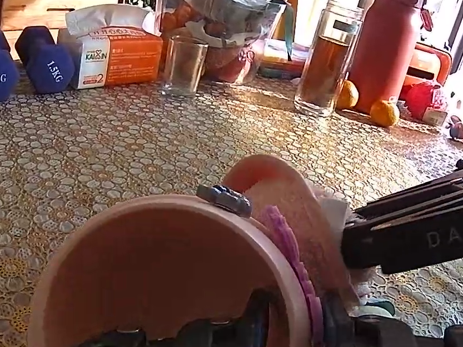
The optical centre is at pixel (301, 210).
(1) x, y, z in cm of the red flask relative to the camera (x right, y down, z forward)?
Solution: 15.4, -27.6, 65.4
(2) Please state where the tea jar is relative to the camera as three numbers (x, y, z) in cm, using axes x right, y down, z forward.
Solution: 5.4, -19.9, 58.4
